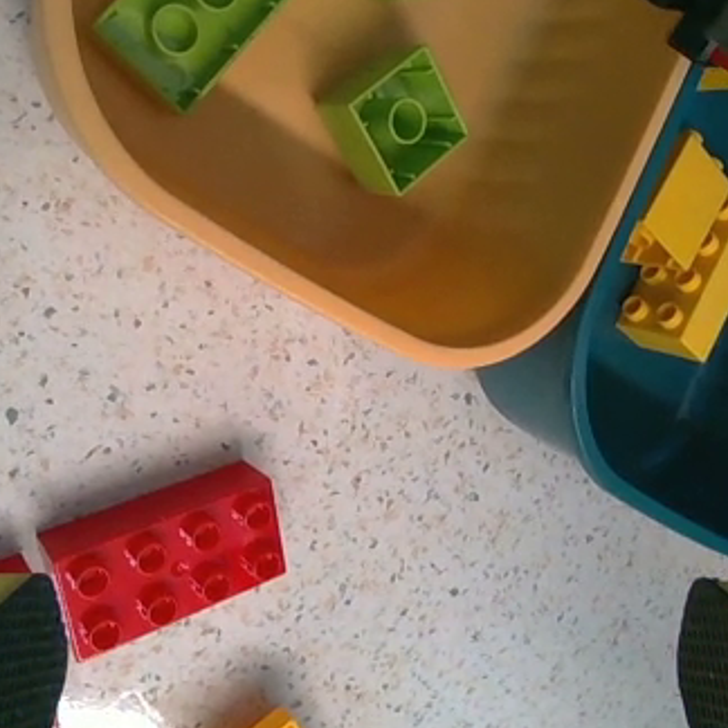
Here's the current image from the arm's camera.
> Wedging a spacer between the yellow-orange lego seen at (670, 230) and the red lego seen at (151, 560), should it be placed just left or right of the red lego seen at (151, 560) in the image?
right
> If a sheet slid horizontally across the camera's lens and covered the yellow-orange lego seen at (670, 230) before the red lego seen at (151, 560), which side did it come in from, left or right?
right
